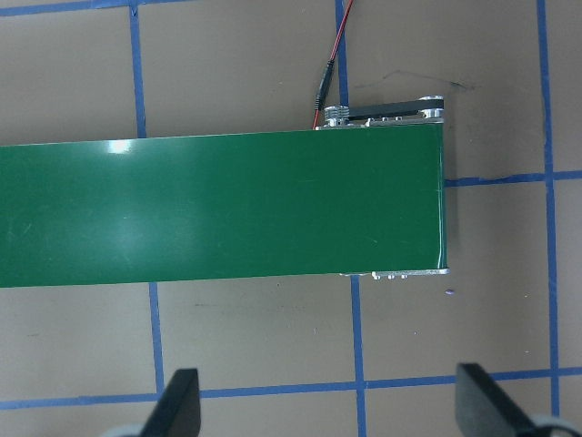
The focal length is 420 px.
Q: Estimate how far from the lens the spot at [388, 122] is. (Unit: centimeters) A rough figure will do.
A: 43 centimeters
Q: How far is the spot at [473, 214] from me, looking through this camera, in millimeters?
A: 502 millimeters
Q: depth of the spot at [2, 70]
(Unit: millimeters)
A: 497 millimeters
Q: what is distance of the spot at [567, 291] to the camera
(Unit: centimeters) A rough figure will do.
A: 51 centimeters
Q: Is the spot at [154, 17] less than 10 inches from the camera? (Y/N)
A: N
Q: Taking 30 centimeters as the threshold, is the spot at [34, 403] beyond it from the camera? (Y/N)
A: Y
